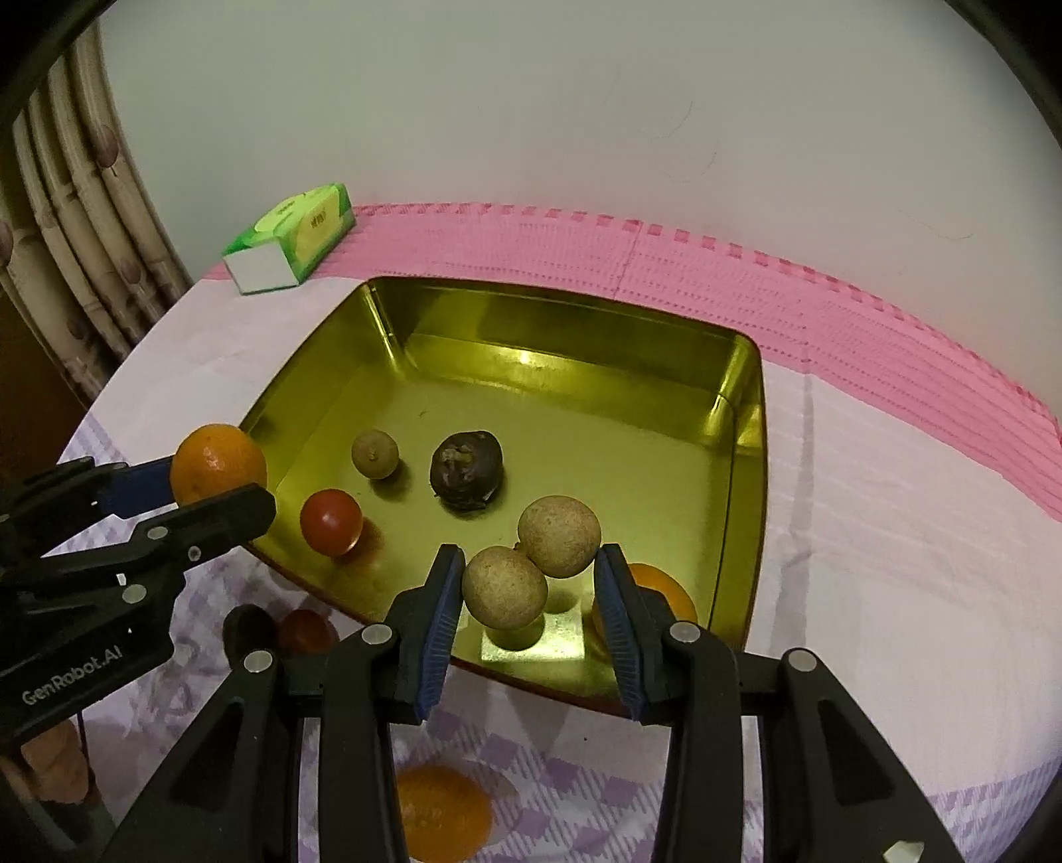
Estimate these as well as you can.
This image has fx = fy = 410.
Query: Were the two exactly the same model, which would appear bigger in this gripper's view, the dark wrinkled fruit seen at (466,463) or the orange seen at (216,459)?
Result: the orange
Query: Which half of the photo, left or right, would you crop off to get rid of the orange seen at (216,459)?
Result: left
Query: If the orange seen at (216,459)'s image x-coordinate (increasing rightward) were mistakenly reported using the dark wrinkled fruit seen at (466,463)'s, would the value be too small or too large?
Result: too large
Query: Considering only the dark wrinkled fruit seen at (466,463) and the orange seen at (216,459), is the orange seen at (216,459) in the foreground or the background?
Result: the foreground
